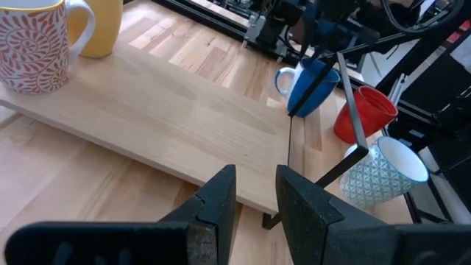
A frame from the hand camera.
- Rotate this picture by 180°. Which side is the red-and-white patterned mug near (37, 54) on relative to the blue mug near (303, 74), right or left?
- Right.
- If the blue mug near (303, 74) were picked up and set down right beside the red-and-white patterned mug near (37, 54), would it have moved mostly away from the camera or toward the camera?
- Toward the camera.
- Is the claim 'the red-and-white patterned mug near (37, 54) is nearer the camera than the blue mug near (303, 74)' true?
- Yes.
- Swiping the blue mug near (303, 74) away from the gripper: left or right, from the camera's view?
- Right.
